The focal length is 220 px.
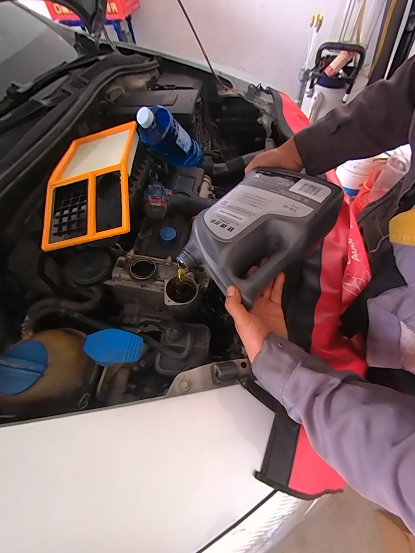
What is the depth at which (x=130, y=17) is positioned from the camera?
168.8 cm

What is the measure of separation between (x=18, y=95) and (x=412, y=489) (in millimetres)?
1019

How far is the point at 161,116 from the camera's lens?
0.615 metres

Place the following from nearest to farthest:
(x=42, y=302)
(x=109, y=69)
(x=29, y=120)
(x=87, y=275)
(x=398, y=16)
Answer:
(x=42, y=302), (x=87, y=275), (x=29, y=120), (x=109, y=69), (x=398, y=16)

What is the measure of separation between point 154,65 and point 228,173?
65.1cm

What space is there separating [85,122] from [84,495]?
98.1 centimetres

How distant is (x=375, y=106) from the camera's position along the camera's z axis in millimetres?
347

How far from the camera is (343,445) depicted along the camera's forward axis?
223 millimetres

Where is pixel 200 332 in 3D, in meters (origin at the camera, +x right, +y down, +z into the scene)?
(-0.013, 0.110, 0.431)

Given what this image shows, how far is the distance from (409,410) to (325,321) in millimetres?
235

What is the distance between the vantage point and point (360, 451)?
0.684 ft

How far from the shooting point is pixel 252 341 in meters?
0.326

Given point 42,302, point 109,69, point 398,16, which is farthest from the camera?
point 398,16

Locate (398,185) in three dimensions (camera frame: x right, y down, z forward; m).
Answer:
(1.024, -0.488, 1.178)

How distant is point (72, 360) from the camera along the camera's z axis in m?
0.370

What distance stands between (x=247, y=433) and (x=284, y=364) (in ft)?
0.352

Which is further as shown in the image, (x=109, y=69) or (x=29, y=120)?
(x=109, y=69)

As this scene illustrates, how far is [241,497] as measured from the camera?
0.273 m

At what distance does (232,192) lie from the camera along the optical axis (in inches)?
18.10

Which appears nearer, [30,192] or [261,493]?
[261,493]

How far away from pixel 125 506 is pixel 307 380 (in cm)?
26.4

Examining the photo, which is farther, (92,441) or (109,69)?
(109,69)

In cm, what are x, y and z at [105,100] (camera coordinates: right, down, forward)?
(-39.1, -67.1, 84.0)
